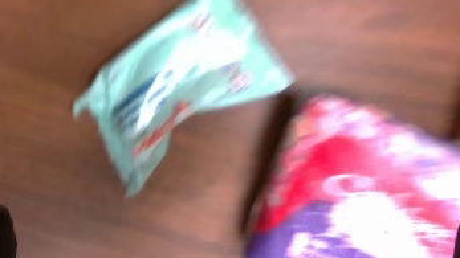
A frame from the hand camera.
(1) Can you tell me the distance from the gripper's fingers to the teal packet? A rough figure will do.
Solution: 18 cm
